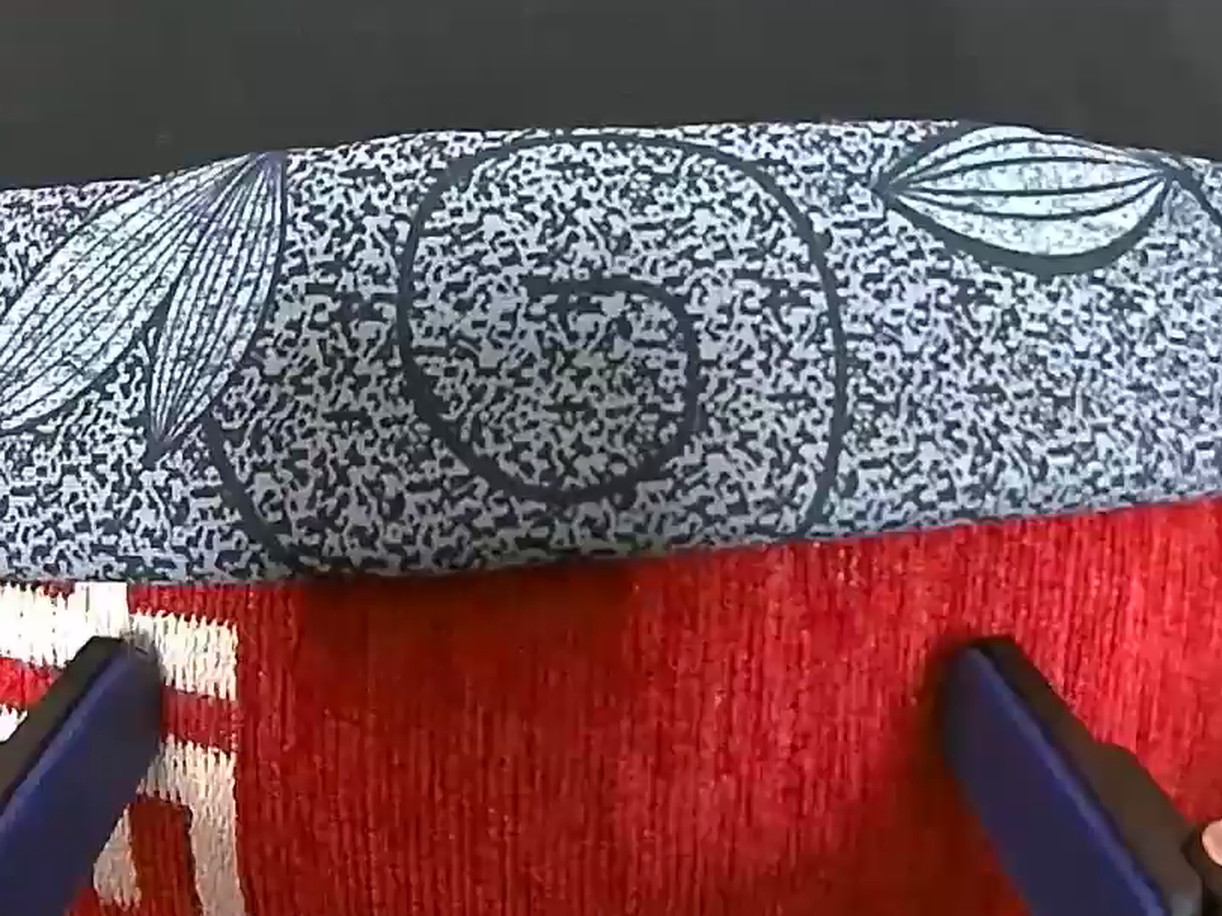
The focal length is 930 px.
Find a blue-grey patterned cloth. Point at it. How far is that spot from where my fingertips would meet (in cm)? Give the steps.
Where the fingertips would meet: at (549, 622), depth ≈ 13.1 cm
Blue-grey patterned cloth: at (439, 353), depth ≈ 10.5 cm
Forward = object depth − fingertip depth = 10.5 − 13.1 = -2.6 cm
Right of the fingertips ≈ -1.2 cm
Down from the fingertips ≈ -3.8 cm
Distance = √(forward² + right² + down²) = √((-2.6)² + (-1.2)² + (-3.8)²) = 4.8 cm
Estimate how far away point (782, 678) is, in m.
0.10
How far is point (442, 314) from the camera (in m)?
0.11
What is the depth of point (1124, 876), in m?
0.06
